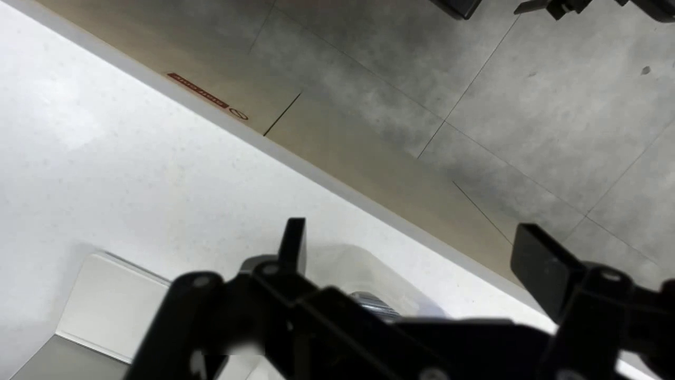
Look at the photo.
Q: Please identify which of the surface at [576, 207] and the surface at [317, 270] is nearest the camera.
A: the surface at [317, 270]
Q: From this vantage point, how far off is the surface at [374, 144]?
A: approx. 33.1 in
Q: Which is the far one, the surface at [97, 171] or the surface at [492, 164]?
A: the surface at [492, 164]
Q: the surface at [415, 113] further from lens than the surface at [64, 361]
(Y/N)
A: Y
Q: Between the surface at [64, 361] and the surface at [374, 144], what's the distance?
A: approx. 25.2 in
